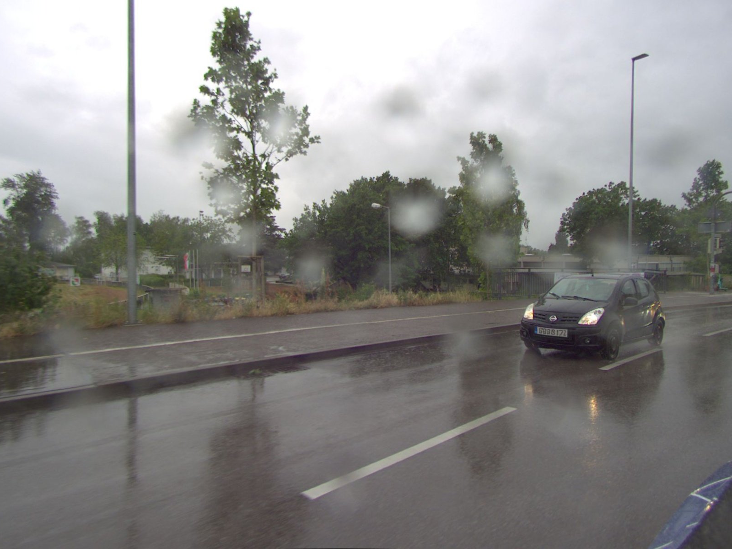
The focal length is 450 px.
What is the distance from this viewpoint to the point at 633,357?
8.27 m

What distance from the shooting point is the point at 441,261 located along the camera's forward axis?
53069 mm

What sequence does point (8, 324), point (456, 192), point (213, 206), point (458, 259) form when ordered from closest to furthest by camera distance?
point (8, 324)
point (213, 206)
point (456, 192)
point (458, 259)

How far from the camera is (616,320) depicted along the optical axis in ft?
26.6

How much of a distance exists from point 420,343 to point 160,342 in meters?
5.02

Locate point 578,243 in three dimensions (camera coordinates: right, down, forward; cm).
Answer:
(3393, -488, 7490)

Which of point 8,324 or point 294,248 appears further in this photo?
point 294,248

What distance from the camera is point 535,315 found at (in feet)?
29.1

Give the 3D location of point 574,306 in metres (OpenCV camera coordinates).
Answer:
(3.67, 0.54, 8.23)

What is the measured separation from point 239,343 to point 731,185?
3789cm

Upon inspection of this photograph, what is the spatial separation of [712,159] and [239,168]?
34.4 metres

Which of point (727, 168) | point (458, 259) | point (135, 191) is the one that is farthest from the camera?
point (458, 259)

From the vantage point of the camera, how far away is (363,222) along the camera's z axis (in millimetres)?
52981

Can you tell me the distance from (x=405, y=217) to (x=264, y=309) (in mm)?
40996

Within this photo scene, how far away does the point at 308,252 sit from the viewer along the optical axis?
156ft

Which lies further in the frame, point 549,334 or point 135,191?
point 135,191

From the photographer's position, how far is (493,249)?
754 inches

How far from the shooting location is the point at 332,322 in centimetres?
1103

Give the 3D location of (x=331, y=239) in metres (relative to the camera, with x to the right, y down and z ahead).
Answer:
(-3.62, -3.53, 46.82)

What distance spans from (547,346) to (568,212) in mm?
71340

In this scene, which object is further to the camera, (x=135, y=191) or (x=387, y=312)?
(x=387, y=312)

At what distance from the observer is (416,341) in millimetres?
9594

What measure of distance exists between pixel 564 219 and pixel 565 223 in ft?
7.20
